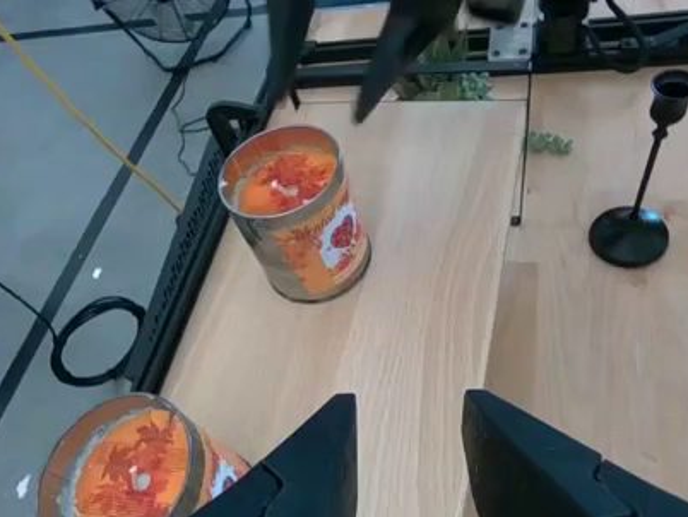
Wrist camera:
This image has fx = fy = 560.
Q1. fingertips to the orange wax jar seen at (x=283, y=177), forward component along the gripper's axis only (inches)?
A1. About 9.5 inches along the axis.

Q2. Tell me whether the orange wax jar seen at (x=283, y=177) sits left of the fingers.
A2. Yes

